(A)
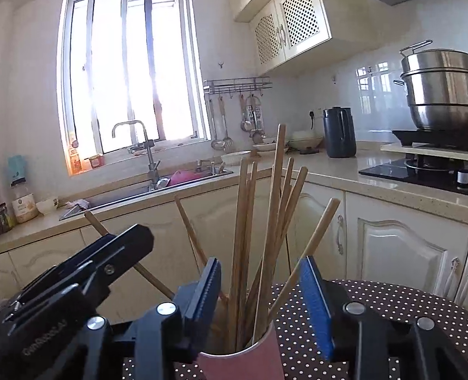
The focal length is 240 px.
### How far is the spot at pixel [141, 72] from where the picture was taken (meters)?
1.40

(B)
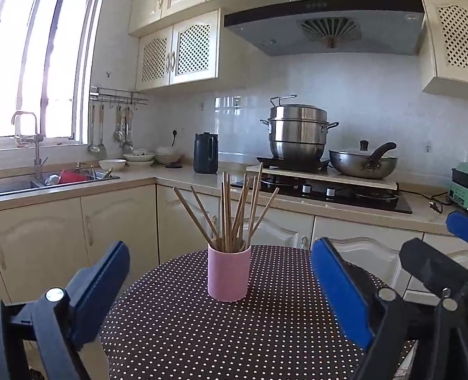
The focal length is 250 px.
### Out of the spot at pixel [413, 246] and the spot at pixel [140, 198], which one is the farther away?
spot at pixel [140, 198]

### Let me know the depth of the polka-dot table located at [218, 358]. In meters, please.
0.31

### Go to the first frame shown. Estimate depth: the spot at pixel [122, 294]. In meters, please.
0.88

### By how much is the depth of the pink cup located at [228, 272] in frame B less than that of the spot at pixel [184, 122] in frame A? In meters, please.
1.11

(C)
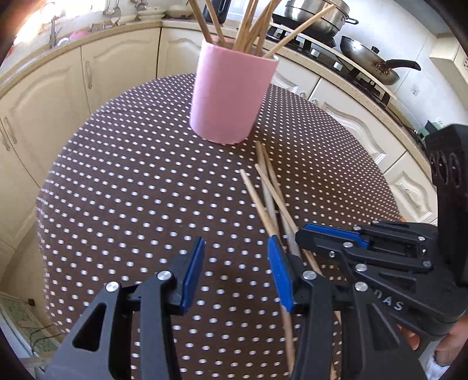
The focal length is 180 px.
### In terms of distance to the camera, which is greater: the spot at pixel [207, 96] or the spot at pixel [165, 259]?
spot at pixel [207, 96]

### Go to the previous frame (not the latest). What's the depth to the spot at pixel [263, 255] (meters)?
0.67

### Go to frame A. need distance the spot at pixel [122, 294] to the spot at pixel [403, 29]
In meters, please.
1.74

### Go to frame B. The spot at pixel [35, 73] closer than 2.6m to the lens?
Yes.

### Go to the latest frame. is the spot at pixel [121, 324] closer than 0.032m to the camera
No.

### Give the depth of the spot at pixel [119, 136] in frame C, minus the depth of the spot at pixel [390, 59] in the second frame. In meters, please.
-0.87

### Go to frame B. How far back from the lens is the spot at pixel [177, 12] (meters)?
1.23

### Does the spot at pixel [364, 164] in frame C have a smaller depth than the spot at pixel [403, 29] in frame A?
Yes.

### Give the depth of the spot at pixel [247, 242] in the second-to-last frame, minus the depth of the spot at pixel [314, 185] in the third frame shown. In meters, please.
0.26

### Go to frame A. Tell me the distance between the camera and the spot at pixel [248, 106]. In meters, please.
1.56

